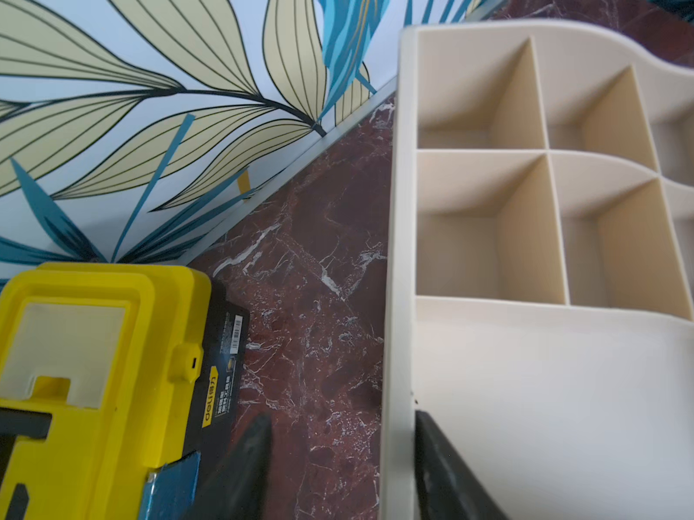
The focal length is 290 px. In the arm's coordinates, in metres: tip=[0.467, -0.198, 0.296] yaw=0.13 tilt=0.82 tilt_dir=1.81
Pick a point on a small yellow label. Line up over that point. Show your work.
Small yellow label: at (215, 374)
Spot straight below the gripper: (367, 385)
Gap right in the picture ≈ -0.157 m
Gap up in the picture ≈ 0.011 m
Picture right, in the arm's axes = (cos(yaw), sin(yaw)) = (cos(0.13), sin(0.13)) = (0.992, 0.130)
Picture up, in the arm's axes = (-sin(yaw), cos(yaw)) = (-0.130, 0.992)
Move = gap right * picture right + gap up * picture up = -0.157 * (0.992, 0.130) + 0.011 * (-0.130, 0.992) = (-0.157, -0.009) m
New position = tip + move = (0.467, -0.198) + (-0.157, -0.009) = (0.310, -0.207) m
Length of the move = sqrt((-0.157)^2 + (-0.009)^2) = 0.157 m
Lined up already (within 0.02 m)? 0.157 >= 0.02, so no
